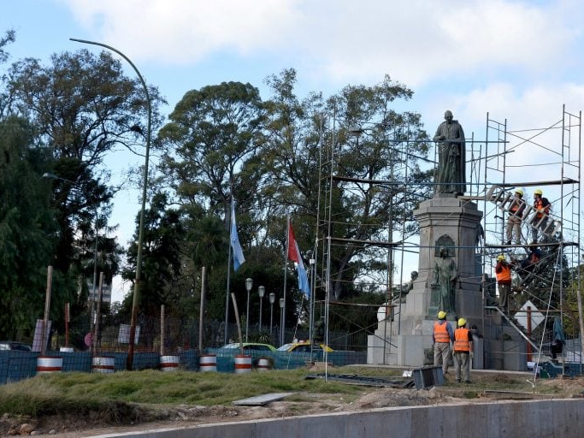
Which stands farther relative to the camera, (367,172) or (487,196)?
(367,172)

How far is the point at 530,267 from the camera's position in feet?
91.6

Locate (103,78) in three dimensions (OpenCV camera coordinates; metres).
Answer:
(-11.78, -8.77, 58.40)

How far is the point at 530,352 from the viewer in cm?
2698

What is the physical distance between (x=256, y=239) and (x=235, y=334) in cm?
1551

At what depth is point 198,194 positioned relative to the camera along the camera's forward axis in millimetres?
60692

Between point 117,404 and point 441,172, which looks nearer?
point 117,404

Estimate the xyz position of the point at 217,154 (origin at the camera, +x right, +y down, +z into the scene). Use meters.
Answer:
(-4.75, -4.12, 59.67)

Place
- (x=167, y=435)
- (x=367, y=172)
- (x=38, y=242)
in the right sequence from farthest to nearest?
(x=367, y=172) > (x=38, y=242) > (x=167, y=435)

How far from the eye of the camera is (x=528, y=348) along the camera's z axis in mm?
27569

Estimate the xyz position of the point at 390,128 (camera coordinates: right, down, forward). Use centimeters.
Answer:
(580, -532, 5495)

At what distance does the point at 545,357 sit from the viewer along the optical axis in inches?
1025

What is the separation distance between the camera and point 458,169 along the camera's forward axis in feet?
92.5

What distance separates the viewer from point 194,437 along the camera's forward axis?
353 inches

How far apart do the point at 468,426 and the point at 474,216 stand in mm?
14453

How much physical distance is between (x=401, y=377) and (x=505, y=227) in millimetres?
9815

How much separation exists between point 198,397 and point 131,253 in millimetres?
46238

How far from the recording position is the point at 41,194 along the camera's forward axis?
44184mm

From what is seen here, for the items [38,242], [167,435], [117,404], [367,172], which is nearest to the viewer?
[167,435]

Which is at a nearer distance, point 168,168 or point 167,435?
point 167,435

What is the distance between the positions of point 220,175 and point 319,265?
33.5 ft

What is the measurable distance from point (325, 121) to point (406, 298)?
2818cm

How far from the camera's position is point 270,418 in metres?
10.7
